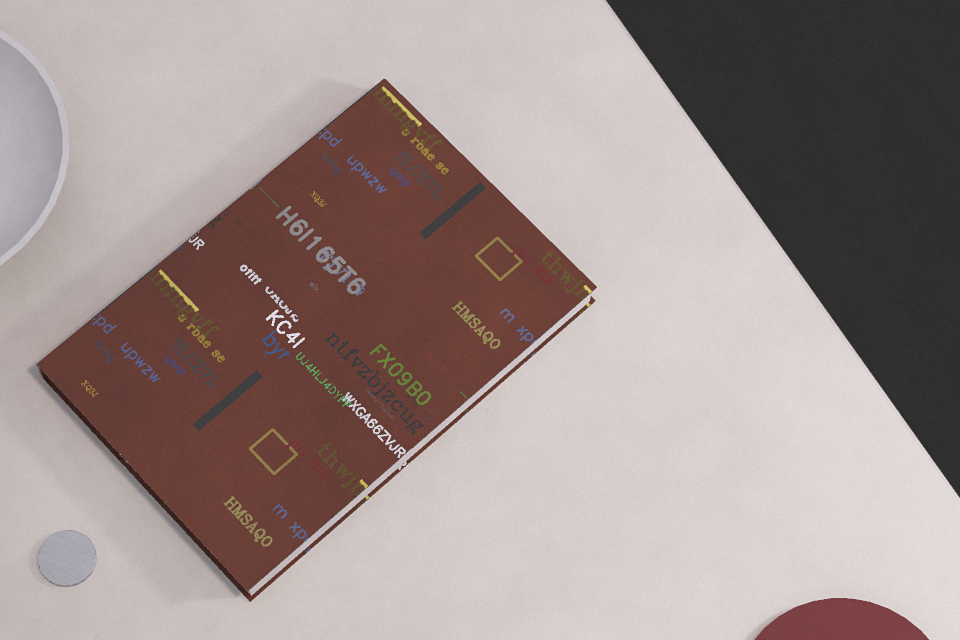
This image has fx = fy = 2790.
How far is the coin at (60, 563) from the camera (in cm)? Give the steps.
Actual span: about 2.4 cm
Edge pixels: (46, 578), (87, 537)
Span in pixels = sqrt((87 - 46)^2 + (578 - 537)^2) = 58 px
Distance from the camera = focal length * actual span / span in pixels = 2790 * 2.4 / 58 = 115.4 cm
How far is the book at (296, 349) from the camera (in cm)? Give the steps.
Actual span: about 20.1 cm
Edge pixels: (142, 484), (489, 181)
Span in pixels = sqrt((489 - 142)^2 + (484 - 181)^2) = 461 px
Distance from the camera = focal length * actual span / span in pixels = 2790 * 20.1 / 461 = 121.6 cm
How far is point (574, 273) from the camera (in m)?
1.200
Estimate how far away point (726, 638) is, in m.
1.158
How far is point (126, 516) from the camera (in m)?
1.177
